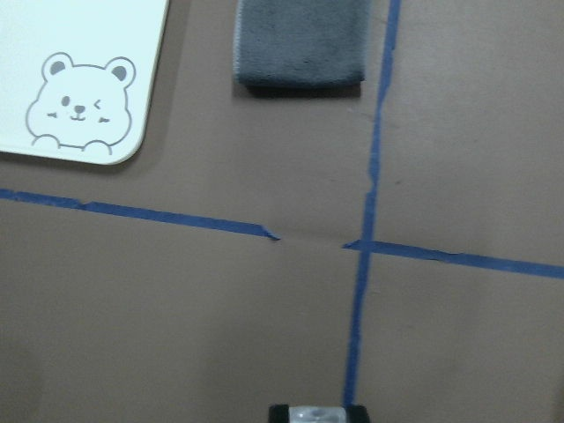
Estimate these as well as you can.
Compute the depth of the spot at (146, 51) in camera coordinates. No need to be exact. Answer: 40 cm
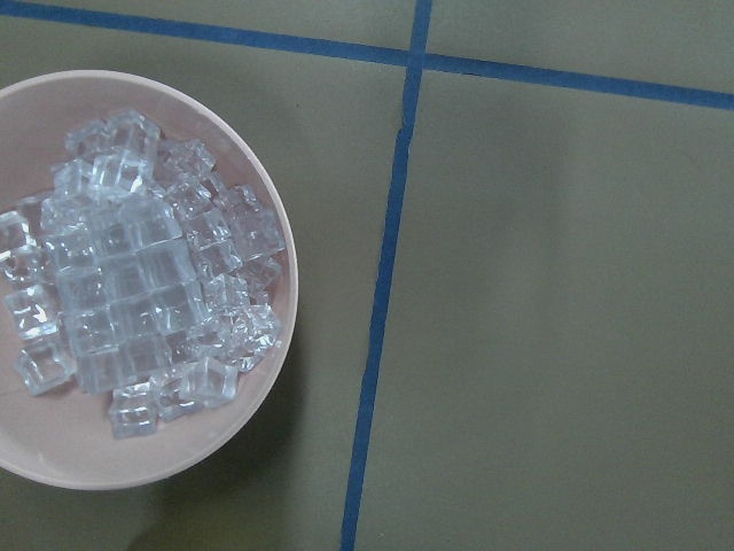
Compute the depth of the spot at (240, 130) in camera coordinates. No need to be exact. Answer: 35 cm
